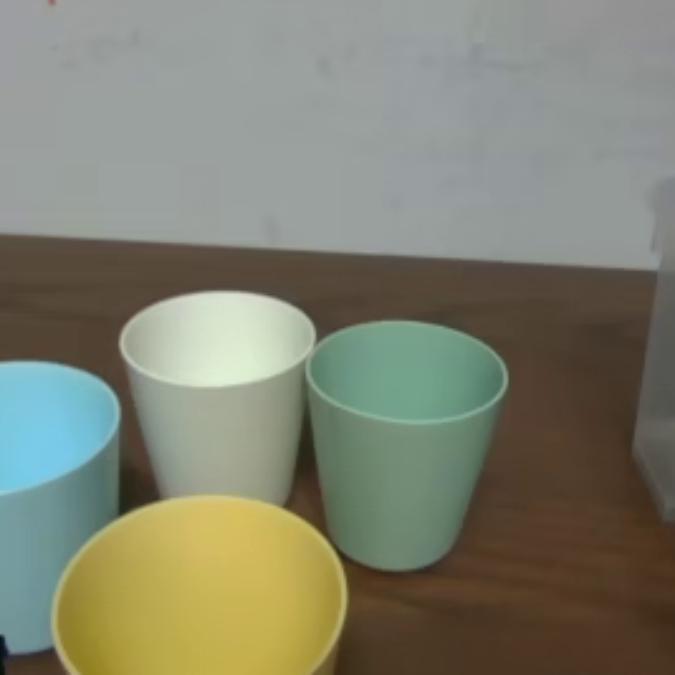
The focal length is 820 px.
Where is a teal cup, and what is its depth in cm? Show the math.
Position in the image: (408, 377)
Edge pixels: (407, 322), (407, 570)
Apparent span = 570 - 322 = 248 px
Real span ~ 10.2 cm
Distance from the camera = focal length * real span / apparent span = 820 * 10.2 / 248 = 33.7 cm
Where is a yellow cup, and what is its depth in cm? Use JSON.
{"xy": [198, 613], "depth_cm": 25.8}
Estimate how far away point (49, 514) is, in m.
0.25
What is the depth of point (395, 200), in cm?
59.0
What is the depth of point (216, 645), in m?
0.27
